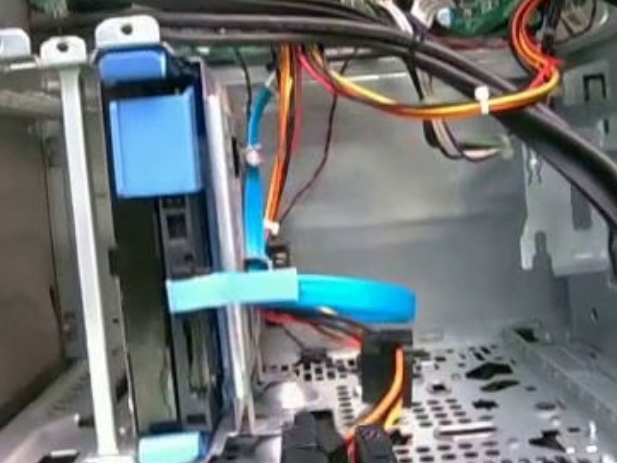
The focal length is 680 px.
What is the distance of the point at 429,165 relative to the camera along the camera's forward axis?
343 millimetres

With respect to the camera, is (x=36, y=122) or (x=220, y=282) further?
(x=36, y=122)

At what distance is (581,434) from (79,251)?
0.17 metres

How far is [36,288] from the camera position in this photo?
305mm

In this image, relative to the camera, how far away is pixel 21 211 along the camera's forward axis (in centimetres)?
30.0

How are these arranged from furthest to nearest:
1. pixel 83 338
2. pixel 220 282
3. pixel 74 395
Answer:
pixel 83 338 → pixel 74 395 → pixel 220 282

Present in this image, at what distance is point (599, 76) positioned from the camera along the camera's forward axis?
0.28 m

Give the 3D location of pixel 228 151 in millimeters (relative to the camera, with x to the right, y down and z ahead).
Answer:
(-24, -24, 205)

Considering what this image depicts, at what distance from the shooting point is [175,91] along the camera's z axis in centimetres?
19.1

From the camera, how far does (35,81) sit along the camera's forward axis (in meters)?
0.20

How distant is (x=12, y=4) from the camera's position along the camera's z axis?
29.6 cm

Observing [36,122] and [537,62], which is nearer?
[537,62]

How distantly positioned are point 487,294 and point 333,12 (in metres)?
0.17

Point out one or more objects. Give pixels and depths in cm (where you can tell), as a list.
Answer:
- metal cage (40, 280): 31.3 cm
- blue flat cable (297, 297)
- disk (163, 333): 19.2 cm

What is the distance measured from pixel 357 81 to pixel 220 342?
0.18m

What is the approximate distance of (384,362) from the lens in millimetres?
198

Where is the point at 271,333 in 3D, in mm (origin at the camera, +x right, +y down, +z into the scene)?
(-19, 52, 352)

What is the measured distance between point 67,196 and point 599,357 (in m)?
0.26
